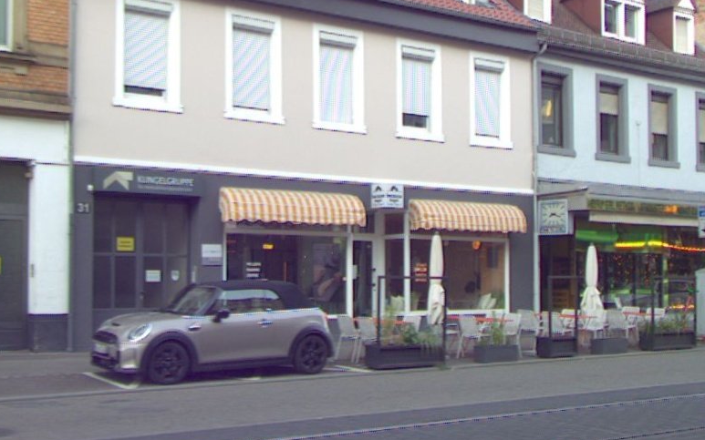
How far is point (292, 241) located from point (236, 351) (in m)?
12.2

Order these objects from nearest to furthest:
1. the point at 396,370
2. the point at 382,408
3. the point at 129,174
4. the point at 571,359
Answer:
the point at 382,408
the point at 396,370
the point at 571,359
the point at 129,174

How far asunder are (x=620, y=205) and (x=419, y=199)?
18.8ft

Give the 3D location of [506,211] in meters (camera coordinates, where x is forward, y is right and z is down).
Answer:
(22.49, 3.69, -0.18)

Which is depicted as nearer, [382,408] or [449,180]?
[382,408]

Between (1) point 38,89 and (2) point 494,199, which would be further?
(2) point 494,199

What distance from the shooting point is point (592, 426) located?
321 inches

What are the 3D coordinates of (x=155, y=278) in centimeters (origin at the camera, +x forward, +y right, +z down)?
(1941, -436, 124)

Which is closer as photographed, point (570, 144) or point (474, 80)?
point (474, 80)

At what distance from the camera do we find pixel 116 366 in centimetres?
1341

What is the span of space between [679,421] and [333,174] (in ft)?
40.0

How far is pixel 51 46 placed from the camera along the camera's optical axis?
16.0 m

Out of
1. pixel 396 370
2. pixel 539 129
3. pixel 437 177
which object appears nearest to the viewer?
pixel 396 370

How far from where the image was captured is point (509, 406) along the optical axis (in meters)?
9.19

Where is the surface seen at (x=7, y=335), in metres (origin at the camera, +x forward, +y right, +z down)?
(15.68, -6.28, 2.02)

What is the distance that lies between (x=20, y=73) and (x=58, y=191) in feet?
7.06

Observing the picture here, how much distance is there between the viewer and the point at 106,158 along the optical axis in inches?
652

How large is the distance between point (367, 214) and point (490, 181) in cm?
321

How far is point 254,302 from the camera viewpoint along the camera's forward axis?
13.9m

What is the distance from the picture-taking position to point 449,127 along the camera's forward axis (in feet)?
72.6

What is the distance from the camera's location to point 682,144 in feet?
91.5

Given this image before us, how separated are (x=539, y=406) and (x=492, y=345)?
24.2ft

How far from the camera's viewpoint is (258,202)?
59.2 feet
